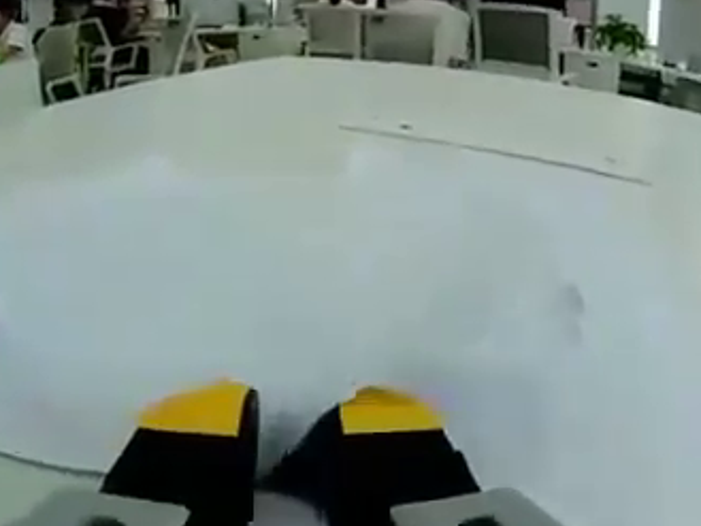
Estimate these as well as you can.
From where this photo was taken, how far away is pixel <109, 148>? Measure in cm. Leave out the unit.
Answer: 35.3
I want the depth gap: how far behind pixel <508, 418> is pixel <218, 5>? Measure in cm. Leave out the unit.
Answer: 438.5
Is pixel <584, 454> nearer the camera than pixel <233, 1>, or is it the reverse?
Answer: pixel <584, 454>
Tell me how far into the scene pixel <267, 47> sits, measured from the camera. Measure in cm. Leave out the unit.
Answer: 331.9
